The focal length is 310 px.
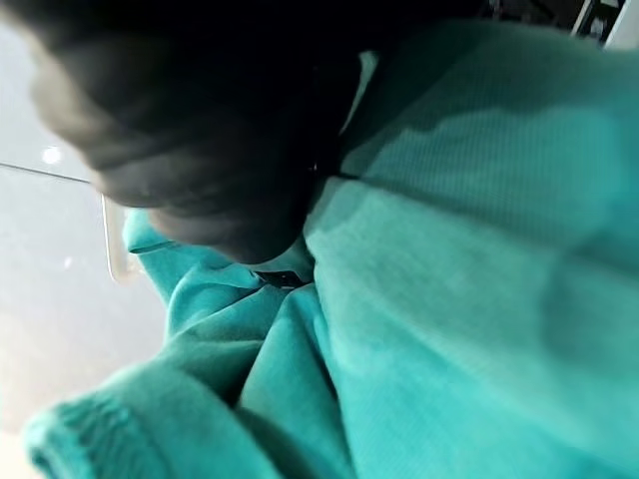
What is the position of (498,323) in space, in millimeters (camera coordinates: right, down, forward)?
(44, 16, 71)

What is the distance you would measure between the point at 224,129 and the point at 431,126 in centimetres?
5.1

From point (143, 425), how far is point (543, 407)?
10.1 cm

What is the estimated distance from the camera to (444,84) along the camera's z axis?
0.08m

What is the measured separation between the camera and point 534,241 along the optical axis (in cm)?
6.9

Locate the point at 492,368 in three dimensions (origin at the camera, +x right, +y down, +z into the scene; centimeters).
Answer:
(4.3, 2.6, 7.2)

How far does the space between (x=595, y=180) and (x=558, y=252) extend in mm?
18

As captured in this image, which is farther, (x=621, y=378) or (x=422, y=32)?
(x=422, y=32)

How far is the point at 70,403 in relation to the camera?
85mm

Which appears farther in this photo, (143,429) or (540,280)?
(143,429)

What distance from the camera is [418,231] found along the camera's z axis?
78 millimetres

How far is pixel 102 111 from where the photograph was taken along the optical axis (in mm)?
60

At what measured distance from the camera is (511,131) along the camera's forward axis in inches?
2.94

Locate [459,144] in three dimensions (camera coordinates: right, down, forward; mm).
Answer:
(38, -27, 77)

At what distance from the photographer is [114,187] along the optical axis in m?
0.08

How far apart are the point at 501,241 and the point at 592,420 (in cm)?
4.0

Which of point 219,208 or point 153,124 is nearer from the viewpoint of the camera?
point 153,124

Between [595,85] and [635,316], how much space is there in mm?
51

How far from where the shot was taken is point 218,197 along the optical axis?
0.08 m

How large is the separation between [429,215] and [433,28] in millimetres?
49

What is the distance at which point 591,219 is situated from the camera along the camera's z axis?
0.218 feet
